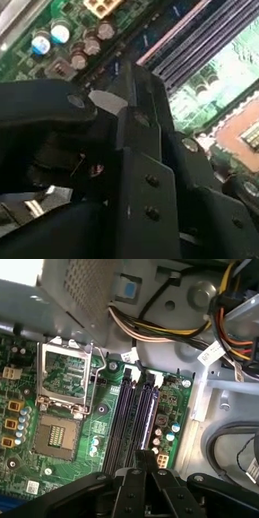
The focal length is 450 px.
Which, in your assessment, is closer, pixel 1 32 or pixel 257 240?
pixel 257 240

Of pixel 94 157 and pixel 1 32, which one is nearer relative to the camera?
pixel 94 157

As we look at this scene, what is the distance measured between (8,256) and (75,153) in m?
0.04

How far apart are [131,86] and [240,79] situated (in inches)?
3.26

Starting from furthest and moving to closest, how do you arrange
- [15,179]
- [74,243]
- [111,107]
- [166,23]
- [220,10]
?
1. [220,10]
2. [166,23]
3. [111,107]
4. [15,179]
5. [74,243]

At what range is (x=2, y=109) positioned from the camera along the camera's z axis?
9.2cm

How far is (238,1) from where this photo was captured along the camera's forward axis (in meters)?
0.18

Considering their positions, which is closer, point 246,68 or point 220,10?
point 220,10

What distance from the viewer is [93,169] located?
0.363 feet

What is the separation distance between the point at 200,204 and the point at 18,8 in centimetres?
13.6

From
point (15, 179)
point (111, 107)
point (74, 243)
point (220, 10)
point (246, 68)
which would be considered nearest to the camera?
point (74, 243)

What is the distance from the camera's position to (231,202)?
99 mm

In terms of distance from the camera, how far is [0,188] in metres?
0.10

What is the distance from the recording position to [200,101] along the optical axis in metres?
0.21

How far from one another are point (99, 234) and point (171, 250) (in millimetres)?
14

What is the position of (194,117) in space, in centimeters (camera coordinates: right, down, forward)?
(3.1, -0.6, 21.9)

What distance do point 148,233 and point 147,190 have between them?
0.041 feet

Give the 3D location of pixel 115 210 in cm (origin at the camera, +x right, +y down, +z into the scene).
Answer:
(-0.2, 1.4, 8.1)

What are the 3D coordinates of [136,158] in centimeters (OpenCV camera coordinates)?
(0.1, 0.6, 9.7)

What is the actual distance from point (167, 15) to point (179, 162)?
74 mm

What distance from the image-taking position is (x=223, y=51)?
7.91 inches

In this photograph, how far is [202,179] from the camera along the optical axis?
0.363ft

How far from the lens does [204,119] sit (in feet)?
0.72
